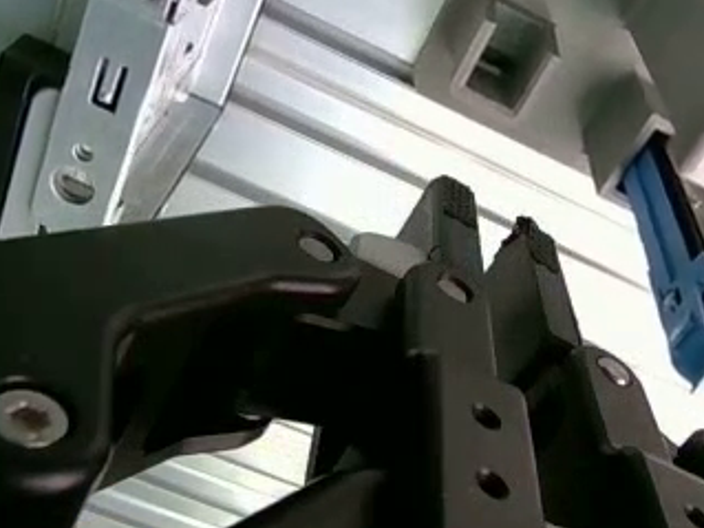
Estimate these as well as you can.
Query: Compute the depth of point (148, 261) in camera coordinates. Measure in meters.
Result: roughly 0.096m
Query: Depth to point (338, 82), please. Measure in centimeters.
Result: roughly 36.3cm
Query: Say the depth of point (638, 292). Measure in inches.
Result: roughly 15.7in
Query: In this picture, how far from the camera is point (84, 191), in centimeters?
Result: roughly 20.1cm
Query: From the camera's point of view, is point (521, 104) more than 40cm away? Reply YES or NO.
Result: NO
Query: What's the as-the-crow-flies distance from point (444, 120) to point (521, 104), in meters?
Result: roughly 0.057m
